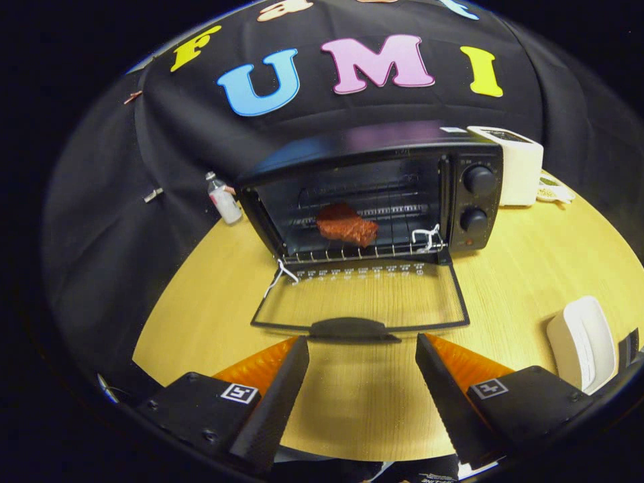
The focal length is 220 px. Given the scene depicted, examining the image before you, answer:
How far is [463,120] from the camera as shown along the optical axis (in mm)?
563

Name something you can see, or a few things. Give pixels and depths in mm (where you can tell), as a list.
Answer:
- toaster oven (386,194)
- bench (526,268): 209 mm
- door handle (349,329): 227 mm

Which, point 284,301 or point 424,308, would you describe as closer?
point 424,308

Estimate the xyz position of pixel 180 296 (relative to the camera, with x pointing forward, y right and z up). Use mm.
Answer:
(436, -349, -144)

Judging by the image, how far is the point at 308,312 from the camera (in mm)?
285

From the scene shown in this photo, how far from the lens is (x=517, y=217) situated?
0.300m

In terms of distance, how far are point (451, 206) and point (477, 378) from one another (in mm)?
218

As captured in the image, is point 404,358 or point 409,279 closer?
point 404,358

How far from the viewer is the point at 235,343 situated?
0.923 feet

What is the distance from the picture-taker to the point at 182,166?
741 millimetres

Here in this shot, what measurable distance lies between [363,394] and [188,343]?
322 millimetres

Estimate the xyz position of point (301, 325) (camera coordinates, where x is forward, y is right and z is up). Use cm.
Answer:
(27.1, -3.0, -12.5)

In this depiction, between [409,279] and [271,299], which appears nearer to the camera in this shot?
[409,279]

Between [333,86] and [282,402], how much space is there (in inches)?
34.11

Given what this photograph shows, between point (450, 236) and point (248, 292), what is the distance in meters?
0.339

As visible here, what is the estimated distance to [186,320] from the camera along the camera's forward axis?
35.8cm

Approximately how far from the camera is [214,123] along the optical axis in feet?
2.228

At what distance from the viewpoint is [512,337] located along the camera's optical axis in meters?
0.150
